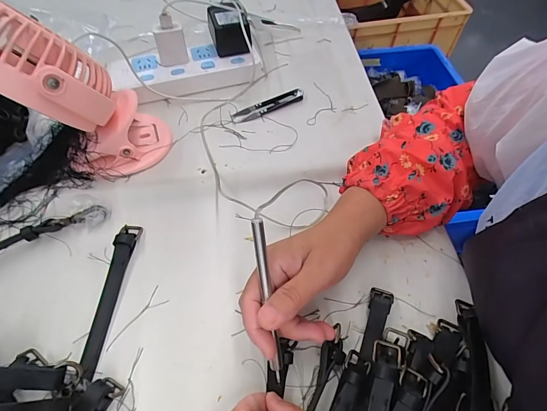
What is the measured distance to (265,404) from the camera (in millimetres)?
267

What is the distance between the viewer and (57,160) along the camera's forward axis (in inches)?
15.81

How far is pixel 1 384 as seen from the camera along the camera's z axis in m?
0.248

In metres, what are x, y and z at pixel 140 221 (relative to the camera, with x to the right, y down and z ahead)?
(-0.143, 0.017, 0.373)

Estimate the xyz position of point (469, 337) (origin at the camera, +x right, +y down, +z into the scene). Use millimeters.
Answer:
(166, 112, 292)

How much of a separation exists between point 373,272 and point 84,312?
0.920 ft

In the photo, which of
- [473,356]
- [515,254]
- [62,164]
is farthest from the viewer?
[62,164]

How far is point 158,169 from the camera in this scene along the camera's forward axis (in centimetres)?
39.8

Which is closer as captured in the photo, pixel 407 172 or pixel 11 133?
pixel 407 172

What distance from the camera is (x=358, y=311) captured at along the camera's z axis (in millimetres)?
327

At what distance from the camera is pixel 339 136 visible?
0.442 m

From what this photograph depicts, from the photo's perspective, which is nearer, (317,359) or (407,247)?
(317,359)

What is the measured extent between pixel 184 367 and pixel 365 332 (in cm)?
16.4

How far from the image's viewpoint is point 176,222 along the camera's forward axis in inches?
14.67

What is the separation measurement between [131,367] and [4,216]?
21.5cm

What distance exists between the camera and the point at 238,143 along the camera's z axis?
0.431 meters

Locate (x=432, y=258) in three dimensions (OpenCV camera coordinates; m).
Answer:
(0.164, 0.055, 0.355)

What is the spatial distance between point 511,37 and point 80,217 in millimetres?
2551

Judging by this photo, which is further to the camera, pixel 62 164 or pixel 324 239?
pixel 62 164

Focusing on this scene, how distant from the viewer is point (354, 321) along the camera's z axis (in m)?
0.322

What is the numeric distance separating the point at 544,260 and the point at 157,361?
30.5cm

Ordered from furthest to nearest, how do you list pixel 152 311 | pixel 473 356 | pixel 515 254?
pixel 152 311 → pixel 473 356 → pixel 515 254

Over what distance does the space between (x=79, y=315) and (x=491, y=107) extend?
1.366 ft
